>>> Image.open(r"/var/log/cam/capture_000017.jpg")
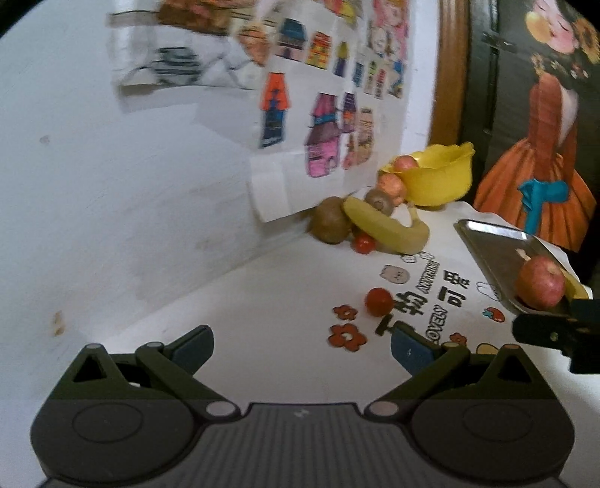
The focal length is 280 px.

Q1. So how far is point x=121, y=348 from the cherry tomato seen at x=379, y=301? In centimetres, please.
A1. 21.4

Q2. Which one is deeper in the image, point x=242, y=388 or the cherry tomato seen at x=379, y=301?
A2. cherry tomato seen at x=379, y=301

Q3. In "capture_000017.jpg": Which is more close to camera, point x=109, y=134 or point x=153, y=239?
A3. point x=109, y=134

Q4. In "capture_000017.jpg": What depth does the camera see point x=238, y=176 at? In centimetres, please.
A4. 24.6

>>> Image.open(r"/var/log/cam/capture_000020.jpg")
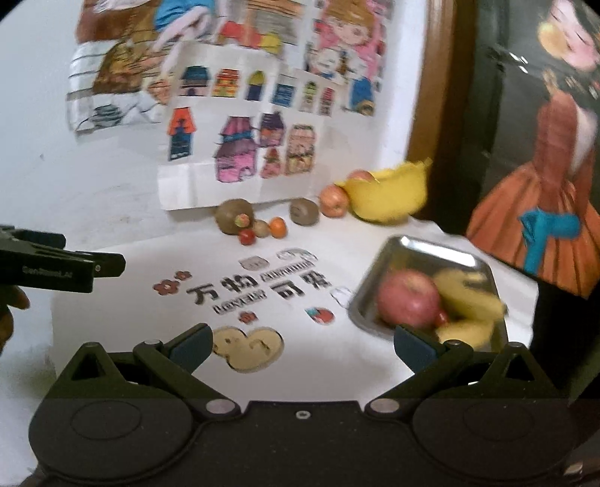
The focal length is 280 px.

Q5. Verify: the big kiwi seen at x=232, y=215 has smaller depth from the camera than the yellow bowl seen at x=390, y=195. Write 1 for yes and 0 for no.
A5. 1

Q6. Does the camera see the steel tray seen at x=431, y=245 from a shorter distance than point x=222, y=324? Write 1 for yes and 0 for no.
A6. 0

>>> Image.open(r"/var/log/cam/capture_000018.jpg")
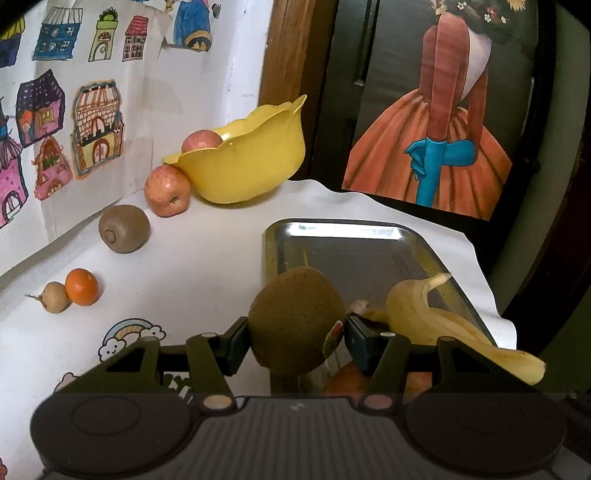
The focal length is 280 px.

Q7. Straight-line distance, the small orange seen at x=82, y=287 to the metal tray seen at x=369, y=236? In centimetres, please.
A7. 33.1

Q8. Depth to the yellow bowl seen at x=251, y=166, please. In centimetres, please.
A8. 31.0

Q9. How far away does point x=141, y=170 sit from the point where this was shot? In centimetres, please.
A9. 31.7

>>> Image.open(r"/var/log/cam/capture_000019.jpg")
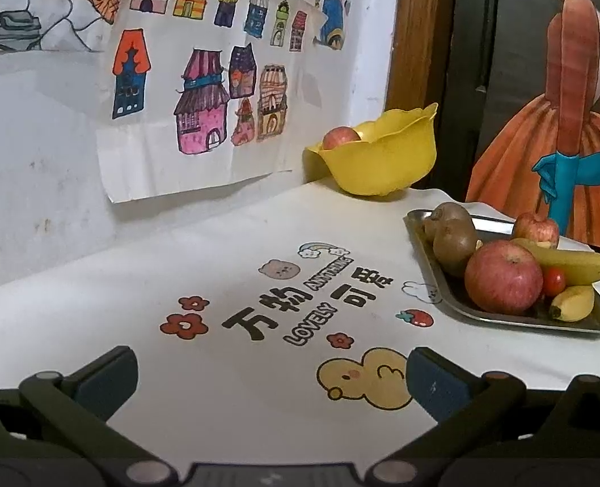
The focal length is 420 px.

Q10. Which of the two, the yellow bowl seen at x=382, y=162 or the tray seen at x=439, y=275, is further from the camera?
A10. yellow bowl

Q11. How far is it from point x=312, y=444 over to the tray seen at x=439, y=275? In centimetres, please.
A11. 23.6

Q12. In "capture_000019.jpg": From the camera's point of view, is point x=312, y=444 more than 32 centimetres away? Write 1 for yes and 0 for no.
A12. 0

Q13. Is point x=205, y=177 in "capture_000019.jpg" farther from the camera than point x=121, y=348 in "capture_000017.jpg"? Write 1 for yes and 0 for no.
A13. 1

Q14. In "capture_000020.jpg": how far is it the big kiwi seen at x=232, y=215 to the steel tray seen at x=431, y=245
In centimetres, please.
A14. 36.2

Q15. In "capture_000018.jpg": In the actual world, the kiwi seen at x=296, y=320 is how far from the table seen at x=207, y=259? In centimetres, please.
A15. 17.8

